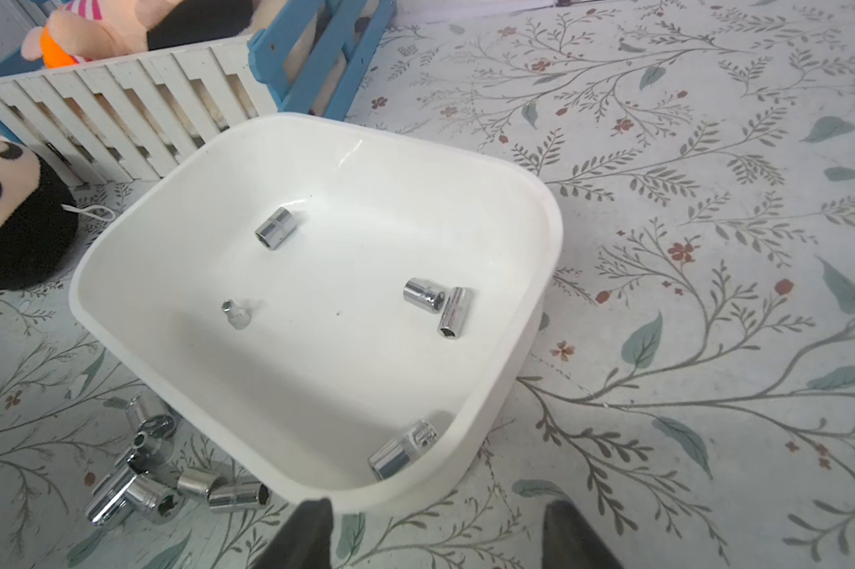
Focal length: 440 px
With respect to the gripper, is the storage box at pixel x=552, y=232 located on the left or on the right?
right

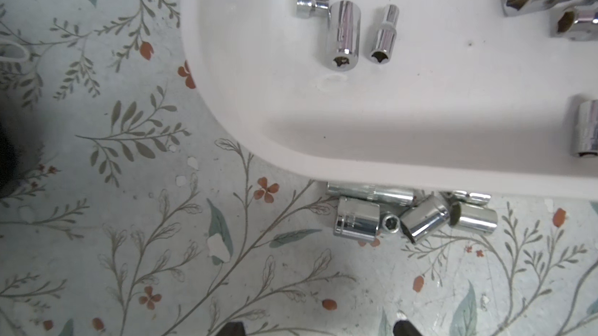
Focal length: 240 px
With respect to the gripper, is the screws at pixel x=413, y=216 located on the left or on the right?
right

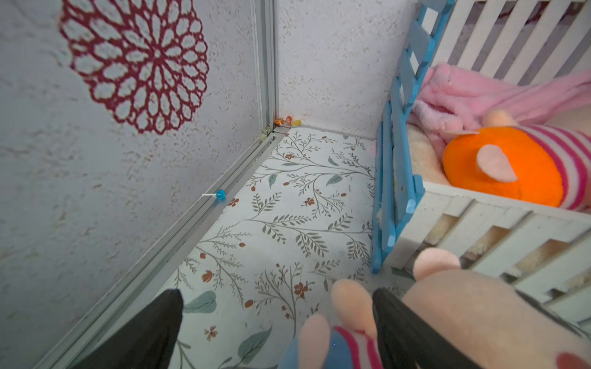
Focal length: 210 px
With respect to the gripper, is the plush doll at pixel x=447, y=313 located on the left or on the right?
right

